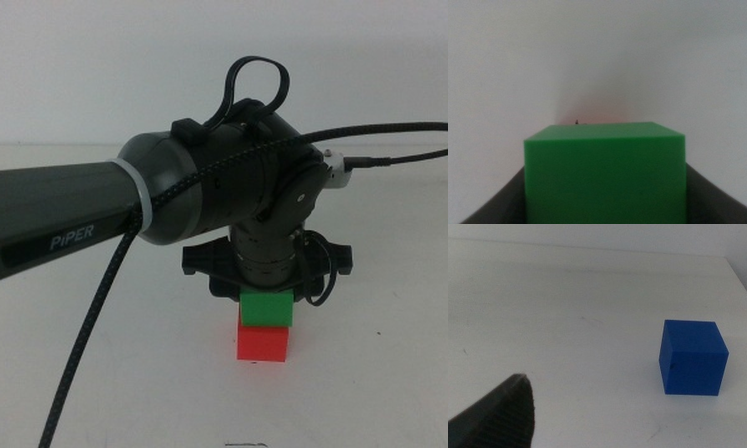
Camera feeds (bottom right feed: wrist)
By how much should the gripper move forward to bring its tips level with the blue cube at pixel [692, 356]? 187 mm
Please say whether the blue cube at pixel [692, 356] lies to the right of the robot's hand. yes
